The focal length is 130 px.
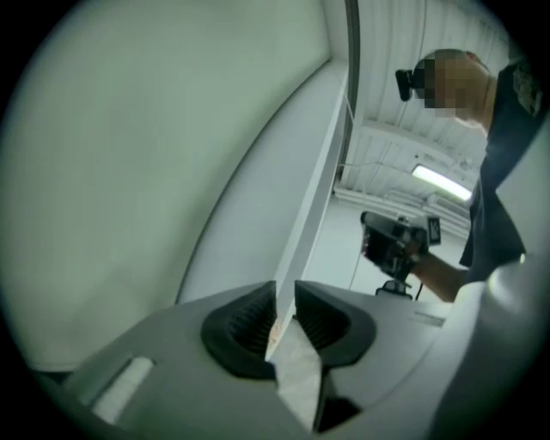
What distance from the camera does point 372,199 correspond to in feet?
6.539

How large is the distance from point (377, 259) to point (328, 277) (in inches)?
89.00

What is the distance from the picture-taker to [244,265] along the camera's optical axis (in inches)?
8.71

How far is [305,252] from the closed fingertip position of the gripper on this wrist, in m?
0.904

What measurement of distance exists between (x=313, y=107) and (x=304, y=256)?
0.905m

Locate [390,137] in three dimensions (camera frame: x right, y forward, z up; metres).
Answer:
(1.262, 1.064, 0.936)

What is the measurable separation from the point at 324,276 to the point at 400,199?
198.7cm

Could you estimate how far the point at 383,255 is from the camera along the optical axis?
222 mm

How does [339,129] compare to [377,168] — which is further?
[377,168]

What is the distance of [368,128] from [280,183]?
5.299 feet

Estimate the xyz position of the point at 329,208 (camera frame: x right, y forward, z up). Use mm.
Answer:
(994, 2526, 220)

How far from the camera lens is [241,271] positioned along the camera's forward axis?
218mm

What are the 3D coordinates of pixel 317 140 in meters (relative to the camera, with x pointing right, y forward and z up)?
(0.091, 0.285, 0.195)

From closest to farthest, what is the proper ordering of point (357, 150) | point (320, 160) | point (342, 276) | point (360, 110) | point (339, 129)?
1. point (320, 160)
2. point (360, 110)
3. point (339, 129)
4. point (357, 150)
5. point (342, 276)

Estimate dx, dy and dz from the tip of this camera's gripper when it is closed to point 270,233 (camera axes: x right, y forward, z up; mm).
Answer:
(-27, 119, 28)

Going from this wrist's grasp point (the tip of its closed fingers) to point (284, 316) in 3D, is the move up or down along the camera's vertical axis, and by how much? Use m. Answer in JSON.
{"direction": "down", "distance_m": 0.679}

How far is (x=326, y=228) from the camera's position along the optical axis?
2.422m

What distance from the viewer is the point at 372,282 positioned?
6.496ft

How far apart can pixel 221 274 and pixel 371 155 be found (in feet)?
7.410

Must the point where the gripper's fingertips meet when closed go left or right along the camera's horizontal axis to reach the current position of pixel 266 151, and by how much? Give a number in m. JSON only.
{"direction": "left", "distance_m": 0.044}

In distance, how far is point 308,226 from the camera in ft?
3.389

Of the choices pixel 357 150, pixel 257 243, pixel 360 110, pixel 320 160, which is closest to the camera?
pixel 257 243

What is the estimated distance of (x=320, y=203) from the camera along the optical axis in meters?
1.077

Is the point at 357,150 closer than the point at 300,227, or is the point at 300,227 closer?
the point at 300,227

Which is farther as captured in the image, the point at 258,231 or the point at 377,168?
the point at 377,168

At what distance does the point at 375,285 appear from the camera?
6.377 feet

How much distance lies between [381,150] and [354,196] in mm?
909
